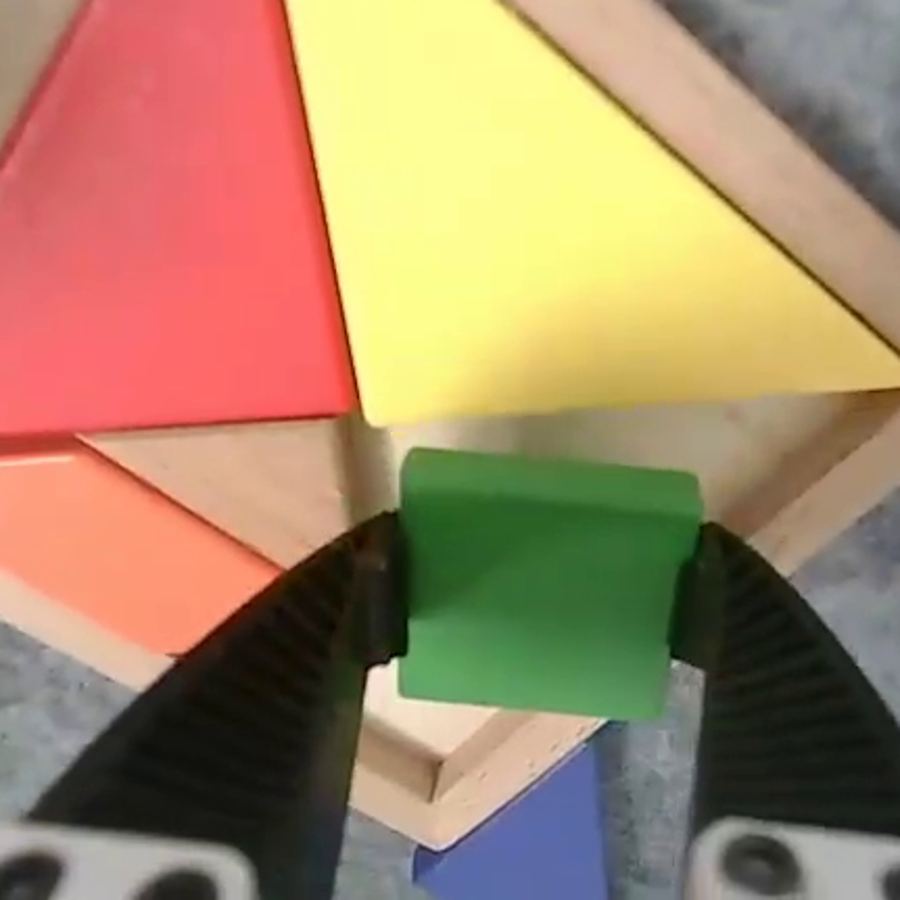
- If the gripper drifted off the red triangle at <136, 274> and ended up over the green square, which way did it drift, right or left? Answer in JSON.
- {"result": "right"}
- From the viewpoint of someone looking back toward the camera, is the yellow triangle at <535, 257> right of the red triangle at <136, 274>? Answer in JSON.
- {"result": "no"}
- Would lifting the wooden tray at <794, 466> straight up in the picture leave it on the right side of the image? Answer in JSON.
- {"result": "yes"}
